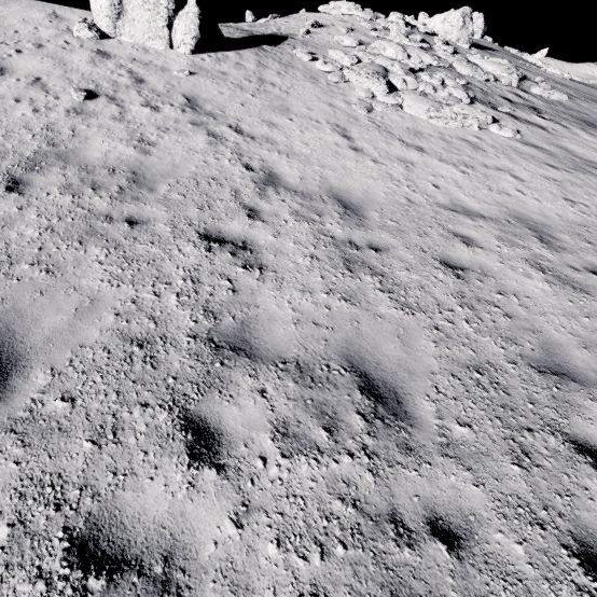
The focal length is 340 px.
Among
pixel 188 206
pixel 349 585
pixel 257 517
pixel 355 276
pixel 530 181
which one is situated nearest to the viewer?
pixel 349 585

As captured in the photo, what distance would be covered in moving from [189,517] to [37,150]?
25.4 feet

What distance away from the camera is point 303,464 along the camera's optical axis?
3.30 metres

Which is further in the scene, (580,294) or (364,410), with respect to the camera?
(580,294)

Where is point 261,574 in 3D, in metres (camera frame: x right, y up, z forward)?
(-0.28, -2.09, 2.71)

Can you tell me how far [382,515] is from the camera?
9.98ft

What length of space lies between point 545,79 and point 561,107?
7.58 m

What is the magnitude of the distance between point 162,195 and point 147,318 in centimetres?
302

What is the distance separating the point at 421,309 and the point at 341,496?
288 centimetres

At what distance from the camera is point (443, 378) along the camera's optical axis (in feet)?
13.7

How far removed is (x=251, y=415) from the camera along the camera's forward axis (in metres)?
3.62

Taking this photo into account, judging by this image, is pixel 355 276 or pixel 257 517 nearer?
pixel 257 517

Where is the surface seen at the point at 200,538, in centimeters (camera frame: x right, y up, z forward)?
(-77, -190, 285)

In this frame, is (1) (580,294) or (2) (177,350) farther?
(1) (580,294)

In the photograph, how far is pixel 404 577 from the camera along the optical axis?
108 inches

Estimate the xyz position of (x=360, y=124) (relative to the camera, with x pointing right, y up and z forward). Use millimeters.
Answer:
(1868, 5219, 10059)

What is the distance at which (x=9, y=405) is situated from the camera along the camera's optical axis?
3.48m

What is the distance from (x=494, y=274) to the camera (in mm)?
5854

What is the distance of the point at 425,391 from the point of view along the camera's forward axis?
401 cm

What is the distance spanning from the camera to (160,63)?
443 inches

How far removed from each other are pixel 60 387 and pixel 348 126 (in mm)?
9396

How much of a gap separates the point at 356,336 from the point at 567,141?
513 inches

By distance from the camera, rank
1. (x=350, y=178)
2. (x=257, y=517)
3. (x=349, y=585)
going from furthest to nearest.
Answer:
(x=350, y=178), (x=257, y=517), (x=349, y=585)
